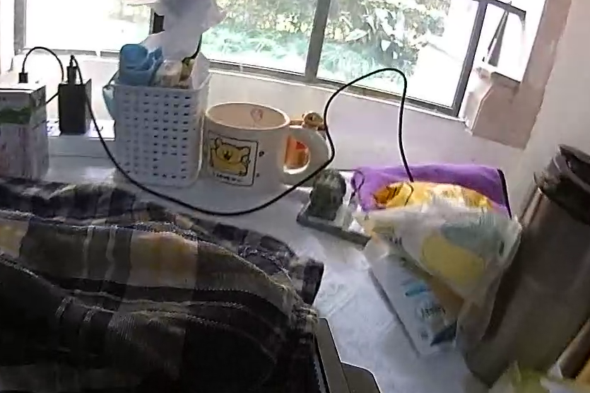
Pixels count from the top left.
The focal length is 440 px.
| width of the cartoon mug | 139 millimetres |
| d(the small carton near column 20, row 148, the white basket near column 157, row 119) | 167 millimetres |
